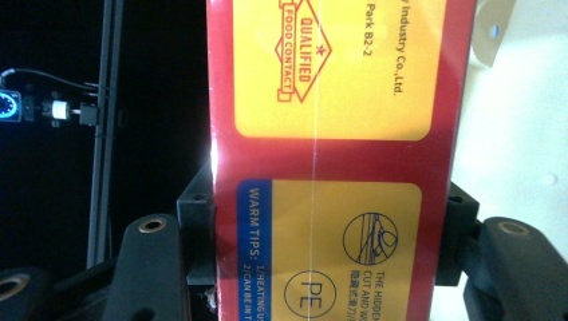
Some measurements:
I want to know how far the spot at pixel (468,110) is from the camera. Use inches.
9.7 inches
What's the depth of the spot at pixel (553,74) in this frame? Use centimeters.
19.2 centimeters
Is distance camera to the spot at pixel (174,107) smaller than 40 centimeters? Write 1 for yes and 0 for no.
0
